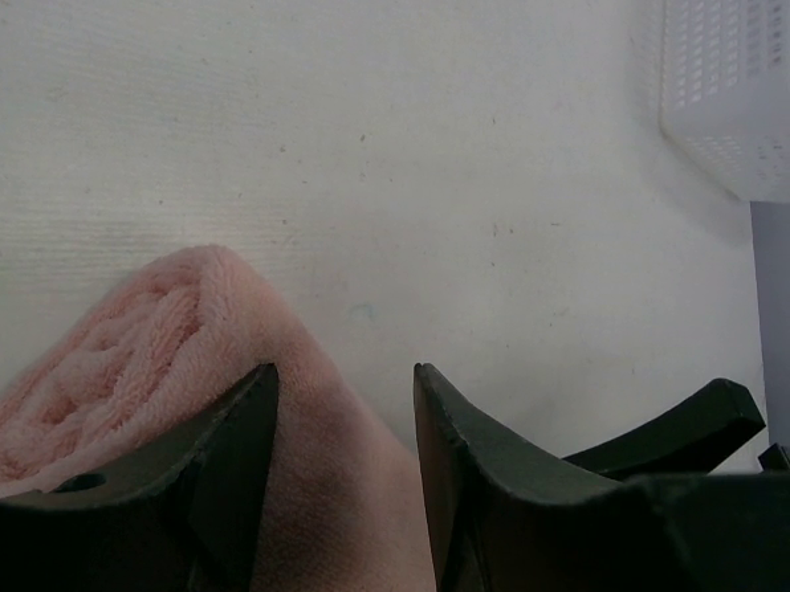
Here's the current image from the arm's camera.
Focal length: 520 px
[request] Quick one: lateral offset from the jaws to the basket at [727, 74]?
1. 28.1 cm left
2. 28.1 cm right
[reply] 2
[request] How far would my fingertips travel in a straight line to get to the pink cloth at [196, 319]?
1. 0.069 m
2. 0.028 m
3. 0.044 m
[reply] 3
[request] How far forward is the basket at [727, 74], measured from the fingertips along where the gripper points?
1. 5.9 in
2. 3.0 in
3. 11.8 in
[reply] 3
